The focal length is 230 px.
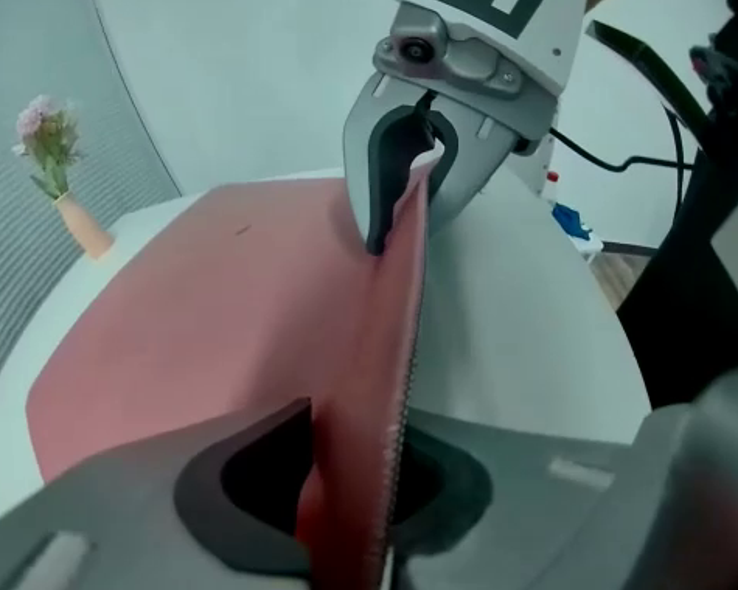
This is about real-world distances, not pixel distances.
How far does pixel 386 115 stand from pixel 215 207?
0.217m

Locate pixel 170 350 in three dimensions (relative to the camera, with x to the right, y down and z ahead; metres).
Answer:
(-0.131, 0.040, 0.120)

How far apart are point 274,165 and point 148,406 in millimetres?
1055

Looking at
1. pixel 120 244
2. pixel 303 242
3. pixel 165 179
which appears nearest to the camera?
pixel 303 242

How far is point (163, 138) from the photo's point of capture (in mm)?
647

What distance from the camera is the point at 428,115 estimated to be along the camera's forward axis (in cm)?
10.9

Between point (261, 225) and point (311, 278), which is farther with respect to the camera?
point (261, 225)

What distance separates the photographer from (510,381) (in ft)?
0.404

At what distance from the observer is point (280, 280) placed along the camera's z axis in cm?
15.8

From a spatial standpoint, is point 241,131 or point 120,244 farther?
point 241,131

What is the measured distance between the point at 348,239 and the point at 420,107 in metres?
0.109

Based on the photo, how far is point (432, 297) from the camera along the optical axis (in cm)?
16.2

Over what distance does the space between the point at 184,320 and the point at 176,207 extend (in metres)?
0.334

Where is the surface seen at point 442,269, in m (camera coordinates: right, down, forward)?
(0.056, -0.019, 0.178)

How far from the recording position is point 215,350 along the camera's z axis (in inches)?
4.97

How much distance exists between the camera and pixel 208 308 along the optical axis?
13.9 centimetres

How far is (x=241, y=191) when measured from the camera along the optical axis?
24.5cm

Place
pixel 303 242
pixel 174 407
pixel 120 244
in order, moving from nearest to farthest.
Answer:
pixel 174 407 < pixel 303 242 < pixel 120 244

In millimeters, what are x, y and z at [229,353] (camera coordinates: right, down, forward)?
(-86, 38, 127)

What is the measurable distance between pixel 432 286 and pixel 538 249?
10.9 centimetres

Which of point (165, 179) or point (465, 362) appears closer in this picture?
point (465, 362)

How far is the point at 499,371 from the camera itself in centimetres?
12.7

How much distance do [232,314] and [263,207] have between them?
0.448 ft
